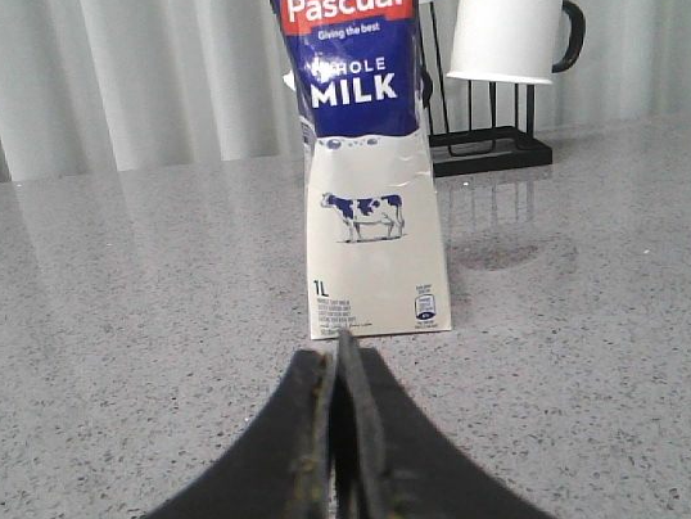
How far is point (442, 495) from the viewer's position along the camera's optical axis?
0.071 meters

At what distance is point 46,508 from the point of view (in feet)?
0.782

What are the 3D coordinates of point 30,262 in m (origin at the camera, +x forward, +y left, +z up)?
(0.495, 0.248, -0.002)

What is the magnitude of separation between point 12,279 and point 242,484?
0.459 meters

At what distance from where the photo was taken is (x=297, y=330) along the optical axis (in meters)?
0.348

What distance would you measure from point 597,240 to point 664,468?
8.64 inches

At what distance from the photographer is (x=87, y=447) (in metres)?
0.270

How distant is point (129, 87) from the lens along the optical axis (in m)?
0.741

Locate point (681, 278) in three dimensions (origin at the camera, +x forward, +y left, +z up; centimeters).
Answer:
(36.0, -18.8, -1.0)

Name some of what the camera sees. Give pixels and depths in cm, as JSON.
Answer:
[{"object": "milk", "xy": [366, 158], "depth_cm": 28.0}]

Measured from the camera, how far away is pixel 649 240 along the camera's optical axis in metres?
0.413

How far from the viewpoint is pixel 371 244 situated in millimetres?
302

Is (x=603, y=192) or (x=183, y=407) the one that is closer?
(x=183, y=407)

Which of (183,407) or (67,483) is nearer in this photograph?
(67,483)

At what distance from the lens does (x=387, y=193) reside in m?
0.289

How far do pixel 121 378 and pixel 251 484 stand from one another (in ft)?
0.890

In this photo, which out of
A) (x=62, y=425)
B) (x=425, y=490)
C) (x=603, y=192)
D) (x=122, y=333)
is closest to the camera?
(x=425, y=490)

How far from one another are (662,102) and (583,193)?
1.156ft
